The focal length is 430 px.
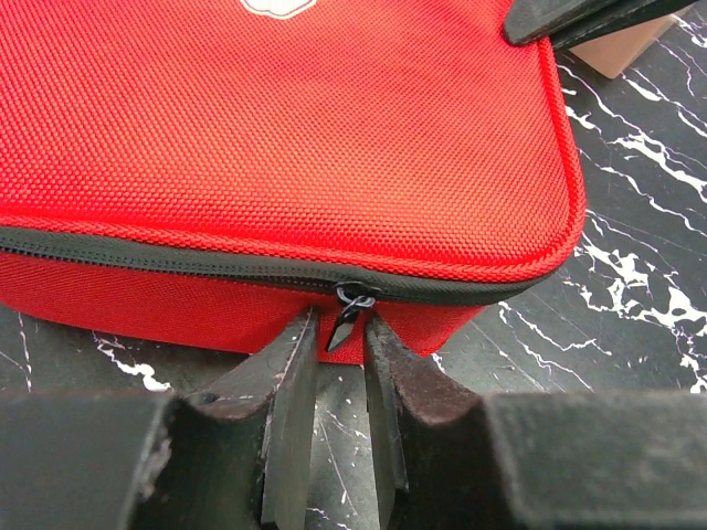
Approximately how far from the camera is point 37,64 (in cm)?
12.9

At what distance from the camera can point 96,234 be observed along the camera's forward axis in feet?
0.362

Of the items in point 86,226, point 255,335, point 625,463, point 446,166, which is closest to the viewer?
point 625,463

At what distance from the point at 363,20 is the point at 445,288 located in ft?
0.343

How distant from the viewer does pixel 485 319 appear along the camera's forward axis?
8.71 inches

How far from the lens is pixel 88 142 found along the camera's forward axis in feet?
0.386

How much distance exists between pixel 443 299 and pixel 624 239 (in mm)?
194

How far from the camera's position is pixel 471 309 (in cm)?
14.2

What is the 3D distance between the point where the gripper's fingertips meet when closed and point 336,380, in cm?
5.8

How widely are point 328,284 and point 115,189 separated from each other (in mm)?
61

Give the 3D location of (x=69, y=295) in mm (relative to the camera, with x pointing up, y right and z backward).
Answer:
(-9, -93, -144)

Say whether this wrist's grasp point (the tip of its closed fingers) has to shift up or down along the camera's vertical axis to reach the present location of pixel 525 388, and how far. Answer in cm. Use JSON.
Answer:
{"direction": "down", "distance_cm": 3.9}

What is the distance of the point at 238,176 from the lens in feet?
0.387

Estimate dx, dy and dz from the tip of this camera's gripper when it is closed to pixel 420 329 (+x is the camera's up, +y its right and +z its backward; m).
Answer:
(-0.003, 0.028, -0.004)

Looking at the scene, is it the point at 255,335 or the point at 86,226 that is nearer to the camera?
the point at 86,226

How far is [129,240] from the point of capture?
111mm

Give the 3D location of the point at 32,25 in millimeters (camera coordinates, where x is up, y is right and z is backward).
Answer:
(77, -100, -137)

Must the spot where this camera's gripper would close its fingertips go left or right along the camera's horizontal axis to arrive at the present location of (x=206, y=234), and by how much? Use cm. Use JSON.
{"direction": "left", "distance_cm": 3.5}

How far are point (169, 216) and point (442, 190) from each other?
7.6 cm

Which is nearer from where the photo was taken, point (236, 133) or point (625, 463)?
point (625, 463)

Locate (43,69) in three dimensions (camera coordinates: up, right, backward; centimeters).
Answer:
(6.0, -9.0, -12.8)

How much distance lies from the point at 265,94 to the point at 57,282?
0.285ft

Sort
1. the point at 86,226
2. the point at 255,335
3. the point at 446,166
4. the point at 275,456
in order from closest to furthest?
the point at 275,456 → the point at 86,226 → the point at 446,166 → the point at 255,335

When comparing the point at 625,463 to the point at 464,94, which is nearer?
the point at 625,463

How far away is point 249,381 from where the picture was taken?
0.288ft

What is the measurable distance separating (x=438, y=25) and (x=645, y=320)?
0.625 ft

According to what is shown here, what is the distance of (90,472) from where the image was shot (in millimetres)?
30
